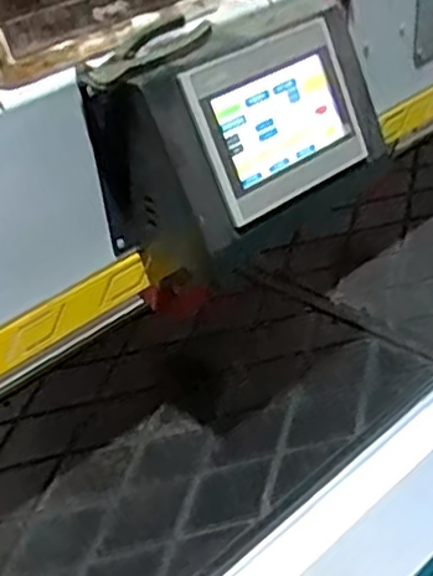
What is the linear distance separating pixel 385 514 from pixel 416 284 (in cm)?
41.9

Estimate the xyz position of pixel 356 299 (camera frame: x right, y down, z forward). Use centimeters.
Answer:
(21.0, 2.0, 120.6)

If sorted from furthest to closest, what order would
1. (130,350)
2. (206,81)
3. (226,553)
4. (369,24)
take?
(130,350) > (369,24) > (226,553) > (206,81)

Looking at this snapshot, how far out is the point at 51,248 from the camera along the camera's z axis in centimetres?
80.5

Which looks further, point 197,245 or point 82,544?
point 82,544

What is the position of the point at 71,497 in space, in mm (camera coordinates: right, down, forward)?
(-178, 256, 954)

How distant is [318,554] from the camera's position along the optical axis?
880mm

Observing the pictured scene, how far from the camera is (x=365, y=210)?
55.92 inches

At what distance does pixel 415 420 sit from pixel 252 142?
448mm

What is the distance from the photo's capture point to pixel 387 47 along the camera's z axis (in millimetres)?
1040

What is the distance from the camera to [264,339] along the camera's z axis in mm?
1188

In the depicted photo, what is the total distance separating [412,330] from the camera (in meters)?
1.149

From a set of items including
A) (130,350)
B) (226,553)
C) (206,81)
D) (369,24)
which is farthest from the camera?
(130,350)

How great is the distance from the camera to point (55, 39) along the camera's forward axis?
0.758 metres

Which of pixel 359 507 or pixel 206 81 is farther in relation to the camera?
pixel 359 507

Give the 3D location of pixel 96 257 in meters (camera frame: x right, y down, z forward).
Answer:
(-0.124, -0.030, 0.835)

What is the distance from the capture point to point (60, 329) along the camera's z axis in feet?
2.739

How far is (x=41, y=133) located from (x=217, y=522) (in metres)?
0.455

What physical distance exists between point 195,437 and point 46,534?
22.1 centimetres

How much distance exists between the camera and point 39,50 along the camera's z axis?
2.447 ft

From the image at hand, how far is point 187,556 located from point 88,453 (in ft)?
0.734

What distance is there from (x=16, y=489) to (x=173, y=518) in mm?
209
